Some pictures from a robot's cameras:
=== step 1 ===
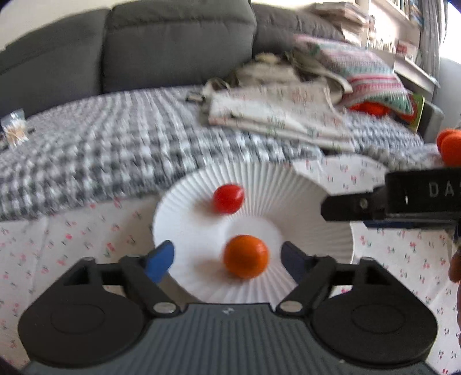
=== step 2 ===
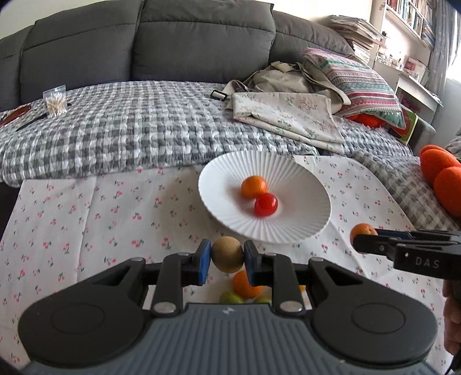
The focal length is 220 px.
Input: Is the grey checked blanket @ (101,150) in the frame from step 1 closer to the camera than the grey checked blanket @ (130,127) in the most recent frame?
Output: yes
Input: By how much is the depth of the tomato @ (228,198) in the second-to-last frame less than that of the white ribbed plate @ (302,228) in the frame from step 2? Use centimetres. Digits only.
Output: 4.3
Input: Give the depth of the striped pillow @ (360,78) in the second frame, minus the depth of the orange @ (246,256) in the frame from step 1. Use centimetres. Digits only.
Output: 41.3
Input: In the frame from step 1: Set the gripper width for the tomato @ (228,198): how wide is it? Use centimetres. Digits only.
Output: 3.8
